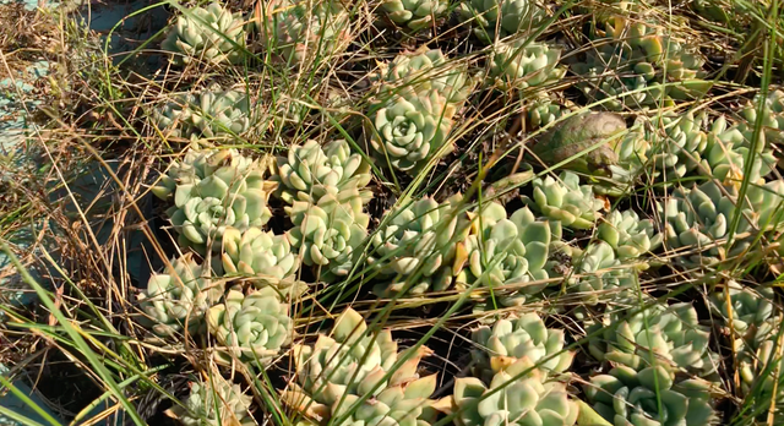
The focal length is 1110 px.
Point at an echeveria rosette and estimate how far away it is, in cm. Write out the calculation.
Pixel: (349, 362)
Opposite edges: (284, 392), (426, 348)
Size in pixels = √((426 - 284)² + (392 - 348)²) = 149 px
Real size ≈ 11.4 cm
Distance from the camera = focal length · real size / size in pixels = 1110 · 11.4 / 149 = 84.9 cm
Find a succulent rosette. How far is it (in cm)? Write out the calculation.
Pixel: (214, 196)
Opposite edges: (167, 211), (276, 184)
Size in pixels = √((276 - 167)² + (211 - 184)²) = 112 px
Real size ≈ 9.7 cm
Distance from the camera = focal length · real size / size in pixels = 1110 · 9.7 / 112 = 96.1 cm
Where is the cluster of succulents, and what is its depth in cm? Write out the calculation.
Pixel: (415, 109)
Opposite edges: (391, 167), (440, 50)
Size in pixels = √((440 - 391)² + (167 - 50)²) = 127 px
Real size ≈ 11.4 cm
Distance from the camera = focal length · real size / size in pixels = 1110 · 11.4 / 127 = 99.6 cm
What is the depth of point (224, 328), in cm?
88.1
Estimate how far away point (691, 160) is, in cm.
97.8
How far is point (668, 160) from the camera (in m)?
0.965
